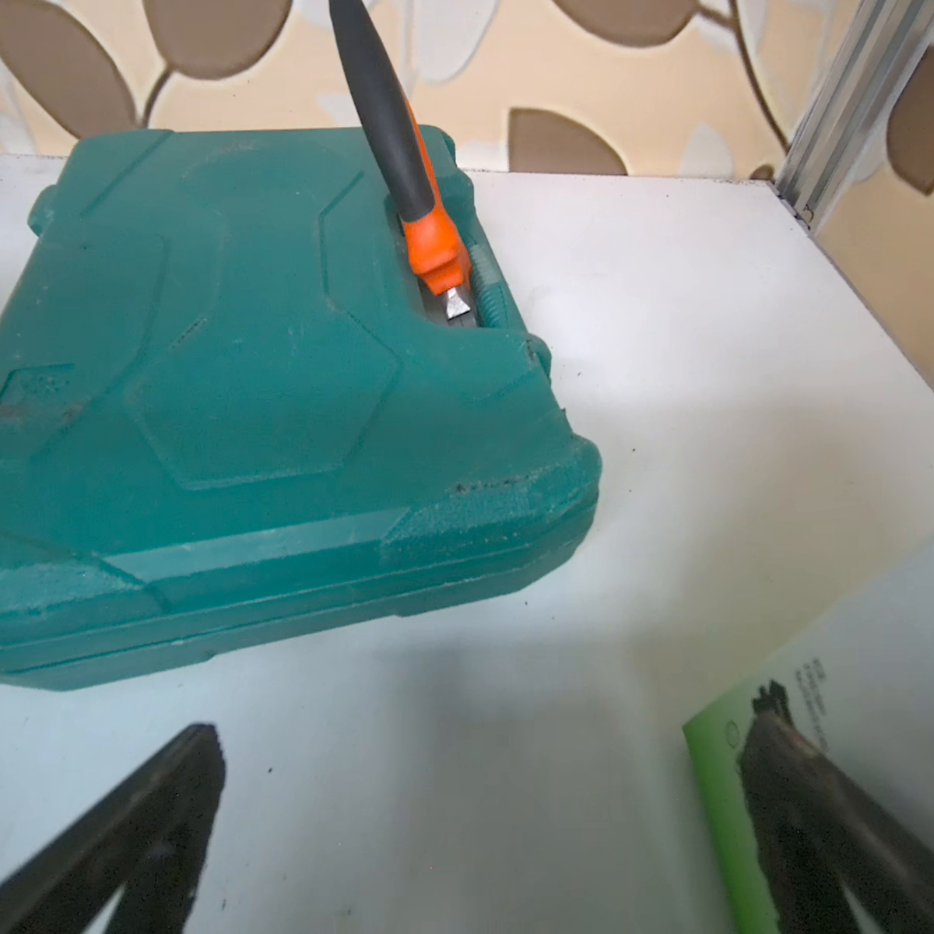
(1) Is the green case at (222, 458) higher or lower than the gripper's aim point in the wrist camera, and by what distance?
A: down 25 mm
B: up 25 mm
Solution: B
(2) the depth at the green case?
A: 140 mm
B: 51 mm
C: 84 mm
Solution: A
(3) Relative to my gripper, is the green case on the left or the right?
A: left
B: right
Solution: A
